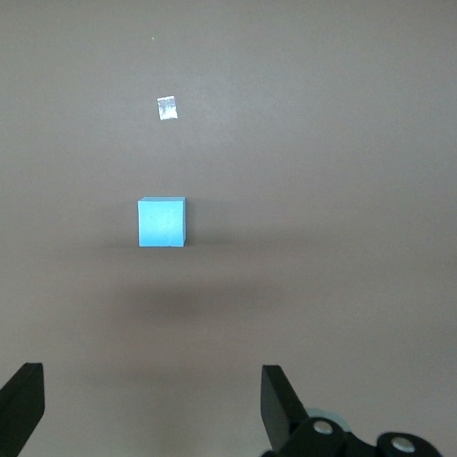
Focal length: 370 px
Does the robot need to move its hand up or down, as its camera sees things, to point at the blue block at column 160, row 213? Up
Project the fingertip-to-blue block at column 160, row 213 vector onto the approach axis: how long is it, in inches? 12.7 in
